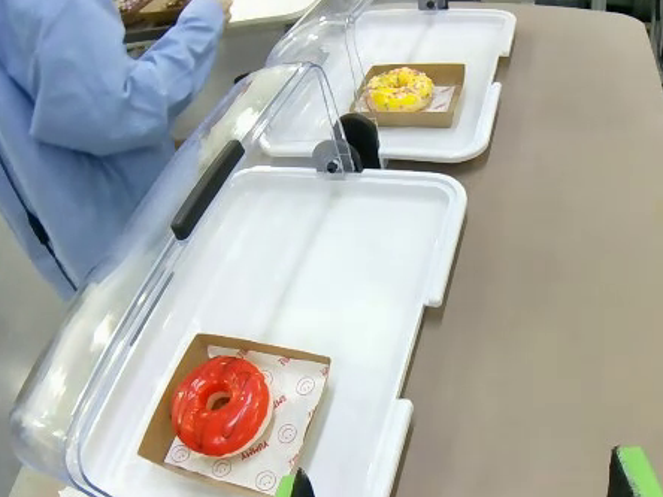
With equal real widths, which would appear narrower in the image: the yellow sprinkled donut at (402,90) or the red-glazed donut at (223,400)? the yellow sprinkled donut
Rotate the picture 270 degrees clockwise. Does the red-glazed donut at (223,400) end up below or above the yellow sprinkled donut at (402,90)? below
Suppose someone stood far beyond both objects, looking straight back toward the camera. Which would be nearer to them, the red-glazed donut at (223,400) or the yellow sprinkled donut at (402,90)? the yellow sprinkled donut
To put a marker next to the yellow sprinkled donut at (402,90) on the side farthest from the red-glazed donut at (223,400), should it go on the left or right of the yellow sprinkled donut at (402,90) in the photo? right
